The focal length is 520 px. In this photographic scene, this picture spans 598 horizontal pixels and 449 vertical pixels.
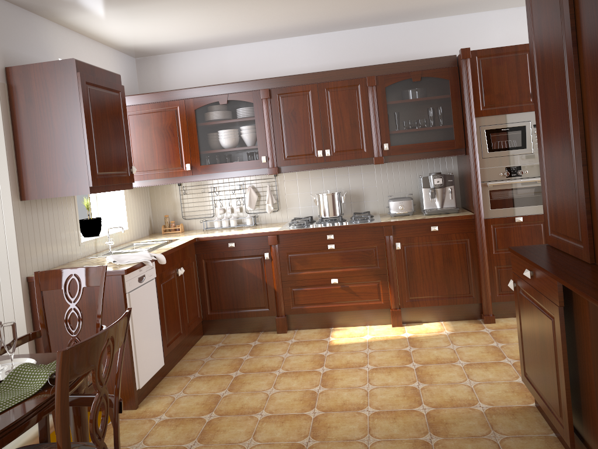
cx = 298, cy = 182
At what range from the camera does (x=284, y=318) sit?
406 cm

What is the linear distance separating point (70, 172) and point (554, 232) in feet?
8.48

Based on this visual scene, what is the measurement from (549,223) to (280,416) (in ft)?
5.48

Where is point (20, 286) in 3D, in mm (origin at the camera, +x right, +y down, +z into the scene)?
(-1593, 589, 2955)

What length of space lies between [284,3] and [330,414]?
104 inches

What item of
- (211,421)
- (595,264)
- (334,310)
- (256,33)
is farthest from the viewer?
(256,33)

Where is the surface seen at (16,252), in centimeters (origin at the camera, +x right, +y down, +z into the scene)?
(-161, 40, 295)

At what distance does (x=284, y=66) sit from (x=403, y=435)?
3.19 meters

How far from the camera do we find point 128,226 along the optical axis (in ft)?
14.1

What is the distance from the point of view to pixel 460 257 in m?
3.91

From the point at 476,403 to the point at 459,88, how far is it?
2.30 m

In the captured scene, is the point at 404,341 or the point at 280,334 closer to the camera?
the point at 404,341

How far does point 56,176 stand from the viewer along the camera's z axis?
298 cm

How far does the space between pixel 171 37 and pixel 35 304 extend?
230 centimetres

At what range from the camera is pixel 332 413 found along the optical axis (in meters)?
2.68

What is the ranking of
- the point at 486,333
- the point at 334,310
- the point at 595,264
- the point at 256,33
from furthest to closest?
the point at 256,33 > the point at 334,310 > the point at 486,333 > the point at 595,264

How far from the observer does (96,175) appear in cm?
301

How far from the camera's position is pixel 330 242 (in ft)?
13.2

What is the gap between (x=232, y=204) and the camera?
472 cm

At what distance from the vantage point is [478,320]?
3.91 meters

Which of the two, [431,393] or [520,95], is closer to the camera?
[431,393]

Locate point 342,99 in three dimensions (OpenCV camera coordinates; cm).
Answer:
(34, -66, 409)

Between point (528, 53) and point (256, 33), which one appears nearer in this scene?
point (528, 53)
